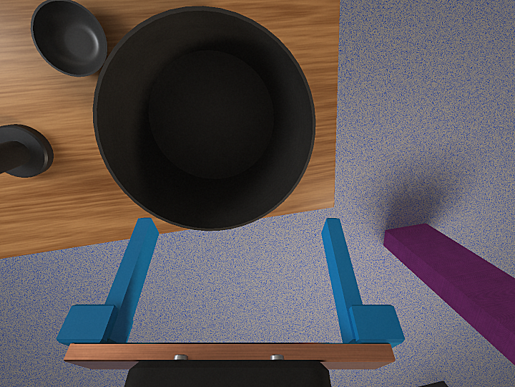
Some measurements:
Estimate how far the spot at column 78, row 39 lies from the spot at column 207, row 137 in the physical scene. ~0.243 m.
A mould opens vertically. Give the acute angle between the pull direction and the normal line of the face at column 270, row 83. ~85 deg.
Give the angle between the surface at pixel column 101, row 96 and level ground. ~88 deg.
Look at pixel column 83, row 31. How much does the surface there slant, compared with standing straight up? ~90 deg.
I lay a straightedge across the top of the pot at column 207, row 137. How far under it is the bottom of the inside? ~0.186 m.
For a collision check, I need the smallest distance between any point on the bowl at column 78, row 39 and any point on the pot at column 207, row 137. ~0.064 m.
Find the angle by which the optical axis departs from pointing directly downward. ~23 deg.
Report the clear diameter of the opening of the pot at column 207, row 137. ~0.245 m.
